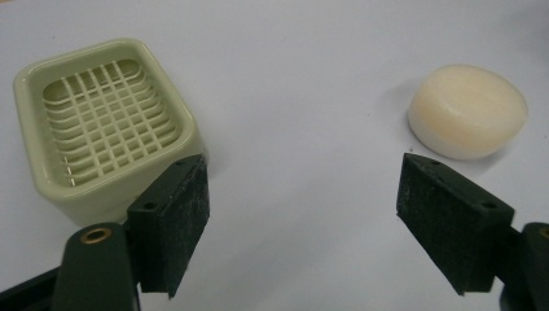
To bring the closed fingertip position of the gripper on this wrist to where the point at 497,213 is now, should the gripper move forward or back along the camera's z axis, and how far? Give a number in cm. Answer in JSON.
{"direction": "back", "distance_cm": 4.8}

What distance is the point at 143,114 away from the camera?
183 millimetres

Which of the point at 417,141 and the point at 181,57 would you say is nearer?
the point at 417,141

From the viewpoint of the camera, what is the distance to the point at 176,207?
0.07 metres

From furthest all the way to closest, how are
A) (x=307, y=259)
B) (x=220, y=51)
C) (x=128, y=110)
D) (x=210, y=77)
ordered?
(x=220, y=51) → (x=210, y=77) → (x=128, y=110) → (x=307, y=259)

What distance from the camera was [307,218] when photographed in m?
0.16

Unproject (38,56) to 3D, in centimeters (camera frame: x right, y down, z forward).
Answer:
(-20.3, -8.5, 24.0)

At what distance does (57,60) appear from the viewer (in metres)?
0.19

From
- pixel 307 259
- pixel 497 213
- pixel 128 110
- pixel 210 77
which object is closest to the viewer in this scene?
pixel 497 213

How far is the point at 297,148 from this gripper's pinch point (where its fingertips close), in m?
0.08

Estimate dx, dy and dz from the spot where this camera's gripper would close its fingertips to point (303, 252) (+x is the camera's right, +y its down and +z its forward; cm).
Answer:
(0.6, 4.6, 3.9)

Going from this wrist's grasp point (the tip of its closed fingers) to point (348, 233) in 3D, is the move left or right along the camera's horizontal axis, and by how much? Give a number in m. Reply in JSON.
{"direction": "right", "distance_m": 0.032}

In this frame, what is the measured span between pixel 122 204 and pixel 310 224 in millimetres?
104

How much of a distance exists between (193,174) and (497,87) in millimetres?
202

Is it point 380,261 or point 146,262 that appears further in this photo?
point 380,261

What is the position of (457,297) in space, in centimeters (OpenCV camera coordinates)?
(9.3, 7.2, 14.1)

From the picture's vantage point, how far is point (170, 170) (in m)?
0.09

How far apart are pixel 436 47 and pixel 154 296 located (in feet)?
0.99

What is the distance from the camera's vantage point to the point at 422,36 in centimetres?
27.5

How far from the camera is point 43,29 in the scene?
0.26 metres

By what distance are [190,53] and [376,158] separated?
180 mm

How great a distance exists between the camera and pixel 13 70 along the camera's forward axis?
0.750 feet

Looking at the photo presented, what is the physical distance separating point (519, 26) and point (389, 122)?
0.22 meters

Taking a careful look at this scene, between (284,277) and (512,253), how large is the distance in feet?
0.34

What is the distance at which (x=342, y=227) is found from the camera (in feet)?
0.53

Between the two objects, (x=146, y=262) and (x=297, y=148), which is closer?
(x=146, y=262)

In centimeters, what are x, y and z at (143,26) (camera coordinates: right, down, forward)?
(-12.6, -12.5, 27.0)
